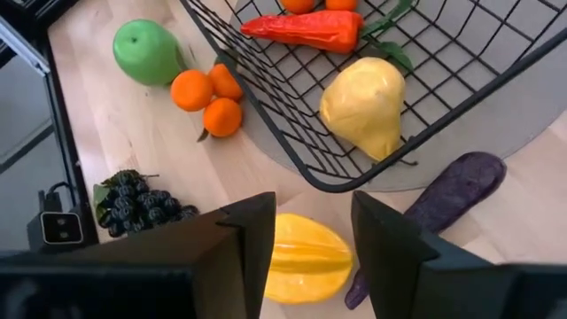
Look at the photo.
Q1. Which half, top or bottom, does the purple eggplant occupy after the frame is given a three-quarter turn clockwise?
A1. top

Q2. If things can only be pushed rightward in the camera's view, which of the carrot or the purple eggplant should be pushed to widen the gap between them?
A2. the purple eggplant

Q3. If someone said the camera shows the yellow pear-shaped fruit at (363, 105) on the gripper's left, would you disagree or agree?
A3. disagree

Q4. Using top-left origin pixel coordinates, which of the yellow star fruit at (301, 260) or the carrot has the minimum vertical coordinate?
A4. the carrot

Q5. If a ripple spread out evenly in all directions from the camera, which object would it pass second, the carrot or the yellow star fruit at (301, 260)?
A5. the carrot

